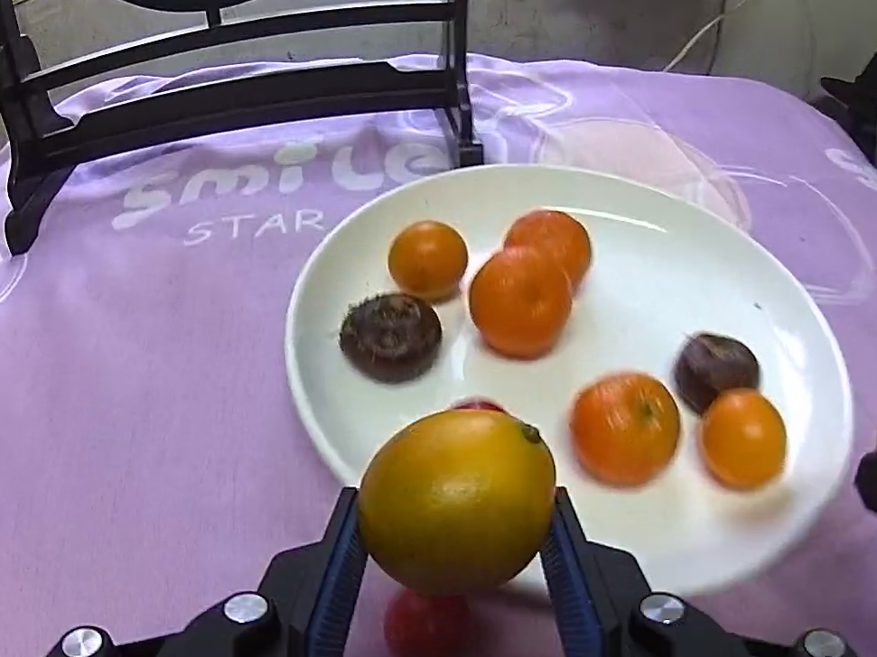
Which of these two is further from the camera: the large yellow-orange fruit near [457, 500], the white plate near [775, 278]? The white plate
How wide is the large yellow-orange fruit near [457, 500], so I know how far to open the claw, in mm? Approx. 37mm
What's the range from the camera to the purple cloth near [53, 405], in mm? Approx. 221mm
